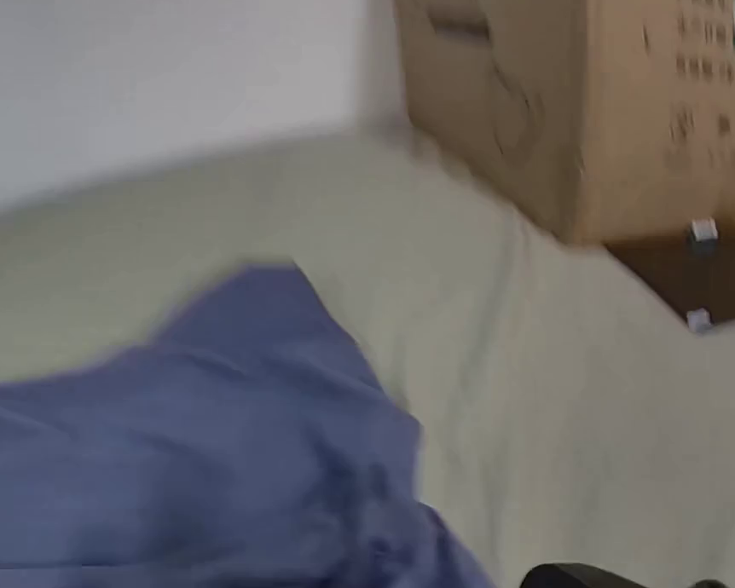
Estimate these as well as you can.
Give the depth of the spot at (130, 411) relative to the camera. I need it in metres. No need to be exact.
0.33 metres

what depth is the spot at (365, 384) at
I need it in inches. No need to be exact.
14 inches

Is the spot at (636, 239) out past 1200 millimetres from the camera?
no

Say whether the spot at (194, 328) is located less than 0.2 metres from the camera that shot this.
no

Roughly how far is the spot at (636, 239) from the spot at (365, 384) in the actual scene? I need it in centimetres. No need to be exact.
41 centimetres

